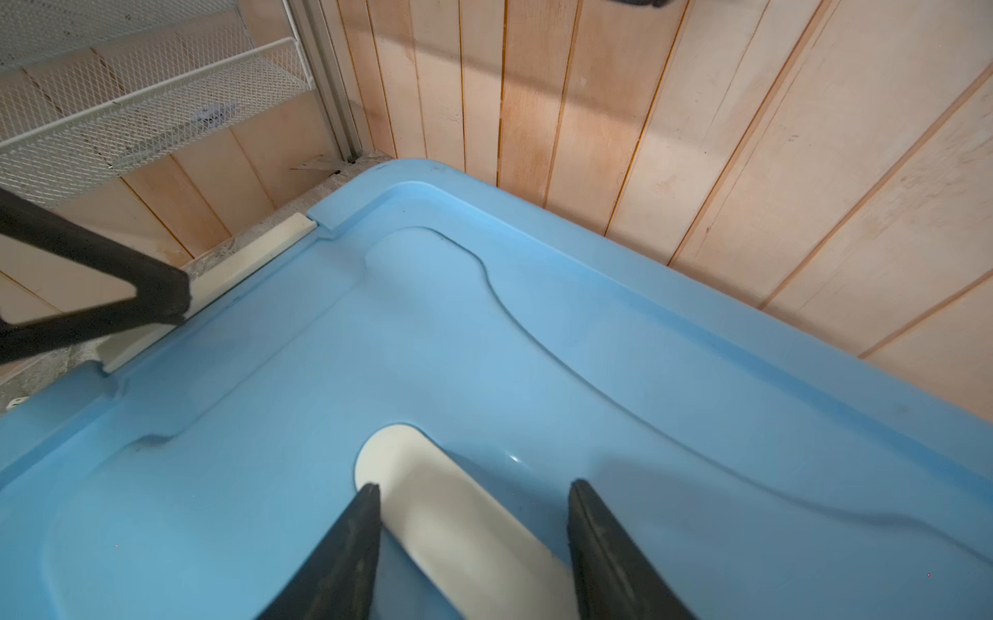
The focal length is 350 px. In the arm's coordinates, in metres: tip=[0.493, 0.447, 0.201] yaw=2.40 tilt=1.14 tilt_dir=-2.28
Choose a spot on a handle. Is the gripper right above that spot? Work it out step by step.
Handle: at (430, 499)
Spot straight below the gripper: (468, 503)
Error right in the picture ≈ -0.011 m
Error up in the picture ≈ 0.001 m
Picture right, in the arm's axes = (cos(yaw), sin(yaw)) = (cos(2.40), sin(2.40)) = (-0.737, 0.675)
Picture up, in the arm's axes = (-sin(yaw), cos(yaw)) = (-0.675, -0.737)
Move = error right × picture right + error up × picture up = -0.011 × (-0.737, 0.675) + 0.001 × (-0.675, -0.737) = (0.007, -0.008) m
Target = tip + move = (0.493, 0.447) + (0.007, -0.008) = (0.500, 0.439) m
Distance to move = √(0.007² + (-0.008)²) = 0.011 m
Lined up (within 0.02 m)? 0.011 < 0.02, so yes
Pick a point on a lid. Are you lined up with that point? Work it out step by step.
Lid: at (537, 349)
Spot straight below the gripper: (468, 503)
Error right in the picture ≈ 0.025 m
Error up in the picture ≈ 0.048 m
Picture right, in the arm's axes = (cos(yaw), sin(yaw)) = (cos(2.40), sin(2.40)) = (-0.737, 0.675)
Picture up, in the arm's axes = (-sin(yaw), cos(yaw)) = (-0.675, -0.737)
Move = error right × picture right + error up × picture up = 0.025 × (-0.737, 0.675) + 0.048 × (-0.675, -0.737) = (-0.051, -0.019) m
Target = tip + move = (0.493, 0.447) + (-0.051, -0.019) = (0.442, 0.428) m
Distance to move = √((-0.051)² + (-0.019)²) = 0.054 m
Lined up (within 0.02 m)? 0.054 ≥ 0.02, so no
